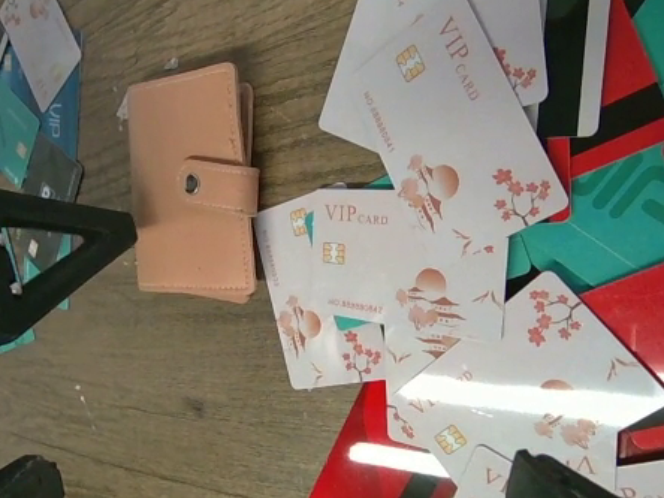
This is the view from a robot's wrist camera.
depth at the spot at pixel (486,232): 21.2 cm.
depth at the spot at pixel (441,210): 22.2 cm.
depth at the spot at pixel (53,139): 36.1 cm.
depth at the spot at pixel (335,118): 25.0 cm.
depth at the spot at pixel (114,371): 34.7 cm.
depth at the spot at pixel (314,266): 26.0 cm.
the spot at pixel (184,47) depth value: 29.6 cm.
